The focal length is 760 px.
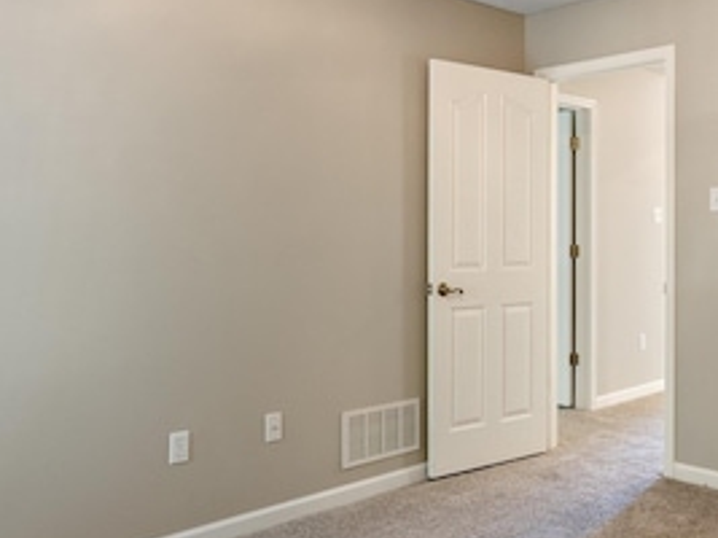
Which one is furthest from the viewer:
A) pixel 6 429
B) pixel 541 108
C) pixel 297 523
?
pixel 541 108

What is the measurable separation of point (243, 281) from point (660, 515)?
6.58 ft

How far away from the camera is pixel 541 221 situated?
4.06 m

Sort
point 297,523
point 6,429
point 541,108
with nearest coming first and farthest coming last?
point 6,429 < point 297,523 < point 541,108

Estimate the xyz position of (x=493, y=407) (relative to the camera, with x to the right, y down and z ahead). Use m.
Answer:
(0.72, 0.72, 3.97)

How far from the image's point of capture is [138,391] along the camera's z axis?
122 inches

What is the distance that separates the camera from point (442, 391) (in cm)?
380

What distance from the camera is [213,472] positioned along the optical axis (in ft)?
10.8

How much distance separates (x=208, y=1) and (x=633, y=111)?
131 inches

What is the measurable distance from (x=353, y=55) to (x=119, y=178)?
1177mm

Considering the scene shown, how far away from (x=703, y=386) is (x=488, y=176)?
150 centimetres

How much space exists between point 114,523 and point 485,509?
4.70ft

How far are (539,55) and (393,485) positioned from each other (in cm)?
241

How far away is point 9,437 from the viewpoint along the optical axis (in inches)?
113

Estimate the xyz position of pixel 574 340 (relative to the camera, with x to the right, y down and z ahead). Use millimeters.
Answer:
(1506, 498, 5121)

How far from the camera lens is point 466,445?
12.8ft

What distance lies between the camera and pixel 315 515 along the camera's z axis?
11.4 ft

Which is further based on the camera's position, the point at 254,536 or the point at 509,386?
the point at 509,386

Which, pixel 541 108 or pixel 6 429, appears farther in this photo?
pixel 541 108

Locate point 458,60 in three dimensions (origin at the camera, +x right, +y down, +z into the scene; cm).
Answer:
(54, -110, 392)

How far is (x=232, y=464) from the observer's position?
3.32 metres

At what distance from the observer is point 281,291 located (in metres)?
3.40
